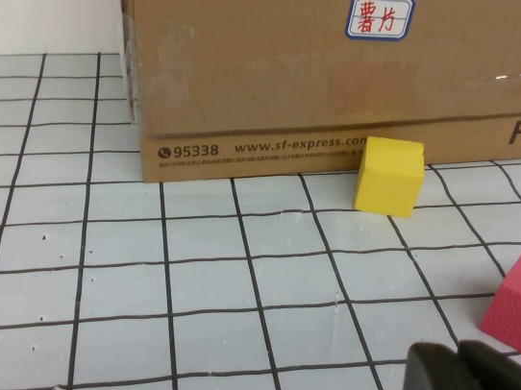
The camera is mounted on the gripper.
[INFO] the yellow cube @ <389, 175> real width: 1.5 in
